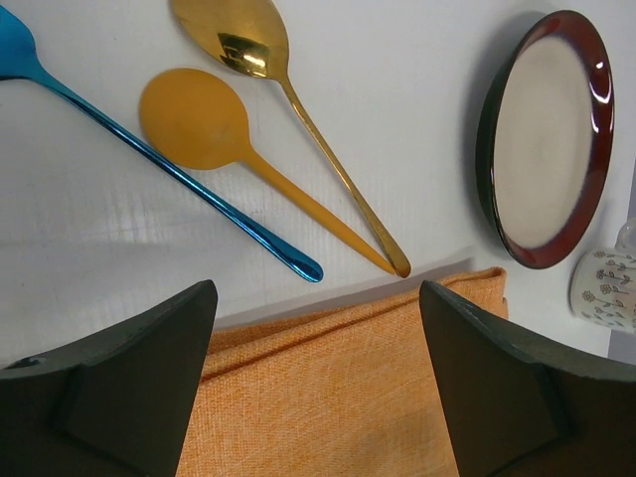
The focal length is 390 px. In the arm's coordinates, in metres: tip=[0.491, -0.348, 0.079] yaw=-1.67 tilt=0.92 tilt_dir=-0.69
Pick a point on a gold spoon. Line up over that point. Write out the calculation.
Gold spoon: pixel (241, 32)
Where the gripper would land: (247, 262)
Offset right in the picture ≈ -0.005 m
Offset up in the picture ≈ 0.106 m
Picture right, in the arm's axes = (cos(yaw), sin(yaw)) = (cos(-1.67), sin(-1.67)) = (-0.099, -0.995)
Picture up, in the arm's axes = (-sin(yaw), cos(yaw)) = (0.995, -0.099)
Move = offset right × picture right + offset up × picture up = -0.005 × (-0.099, -0.995) + 0.106 × (0.995, -0.099) = (0.106, -0.006) m
Goal = tip + move = (0.491, -0.348) + (0.106, -0.006) = (0.597, -0.354) m
Distance to move = √(0.106² + (-0.006)²) = 0.106 m
Lined up before moving (within 0.02 m)? 0.106 ≥ 0.02, so no
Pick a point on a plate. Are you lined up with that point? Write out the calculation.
Plate: pixel (547, 121)
Where the gripper would land: (247, 262)
Offset right in the picture ≈ 0.269 m
Offset up in the picture ≈ 0.090 m
Picture right, in the arm's axes = (cos(yaw), sin(yaw)) = (cos(-1.67), sin(-1.67)) = (-0.099, -0.995)
Picture up, in the arm's axes = (-sin(yaw), cos(yaw)) = (0.995, -0.099)
Move = offset right × picture right + offset up × picture up = 0.269 × (-0.099, -0.995) + 0.090 × (0.995, -0.099) = (0.063, -0.277) m
Goal = tip + move = (0.491, -0.348) + (0.063, -0.277) = (0.554, -0.625) m
Distance to move = √(0.063² + (-0.277)²) = 0.284 m
Lined up (within 0.02 m)? 0.284 ≥ 0.02, so no
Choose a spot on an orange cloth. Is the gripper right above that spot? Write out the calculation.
Orange cloth: pixel (321, 395)
Where the gripper would land: (247, 262)
Offset right in the picture ≈ 0.040 m
Offset up in the picture ≈ -0.083 m
Picture right, in the arm's axes = (cos(yaw), sin(yaw)) = (cos(-1.67), sin(-1.67)) = (-0.099, -0.995)
Picture up, in the arm's axes = (-sin(yaw), cos(yaw)) = (0.995, -0.099)
Move = offset right × picture right + offset up × picture up = 0.040 × (-0.099, -0.995) + (-0.083) × (0.995, -0.099) = (-0.087, -0.032) m
Goal = tip + move = (0.491, -0.348) + (-0.087, -0.032) = (0.404, -0.380) m
Distance to move = √((-0.087)² + (-0.032)²) = 0.093 m
Lined up (within 0.02 m)? 0.093 ≥ 0.02, so no
